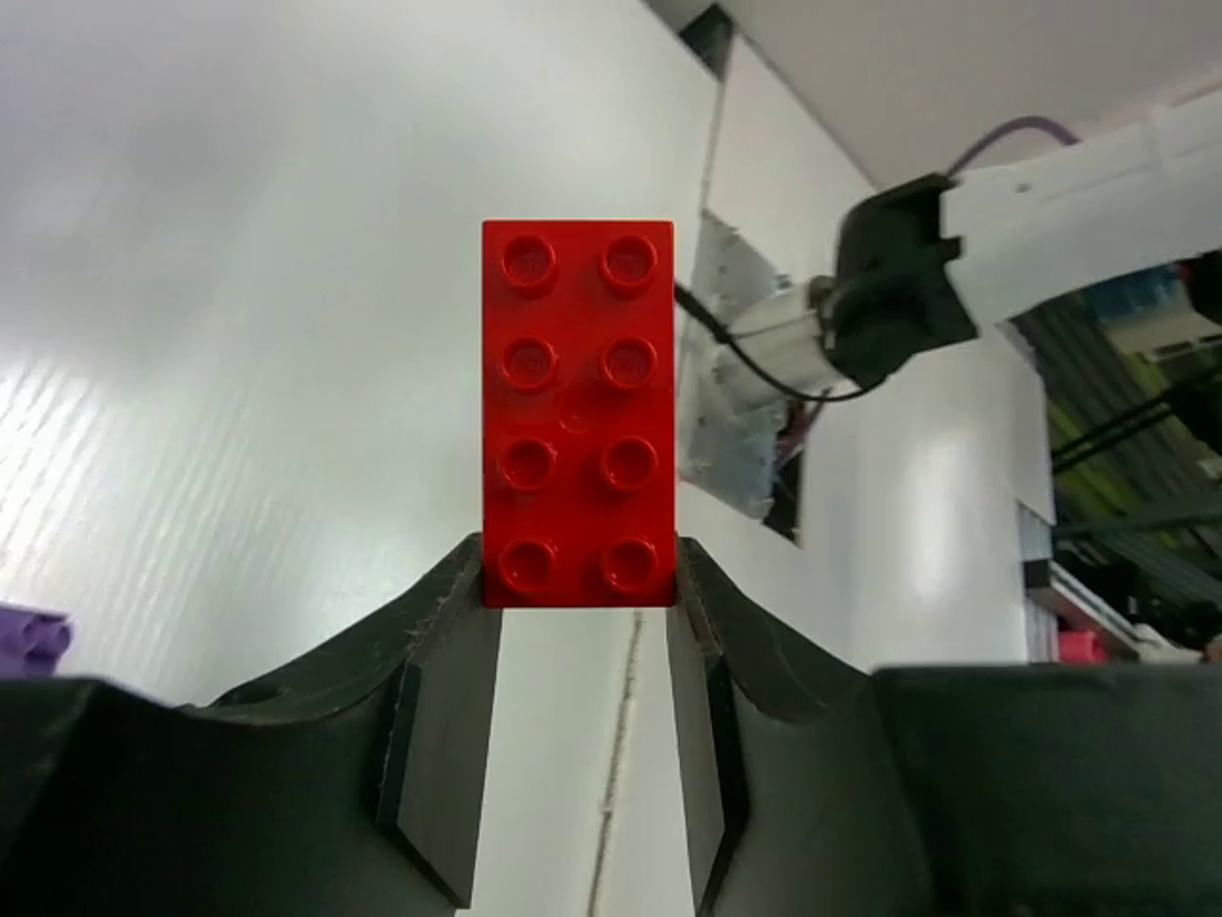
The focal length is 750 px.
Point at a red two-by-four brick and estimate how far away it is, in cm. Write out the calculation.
Pixel: (579, 297)
Endpoints: (579, 222), (579, 606)
Size in pixels = 606 − 222 = 384 px
Actual size ≈ 6.5 cm
Depth = focal length × actual size / size in pixels = 750 × 6.5 / 384 = 12.7 cm
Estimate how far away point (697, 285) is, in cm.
49.6
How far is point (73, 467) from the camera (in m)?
0.245
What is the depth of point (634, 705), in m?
0.378
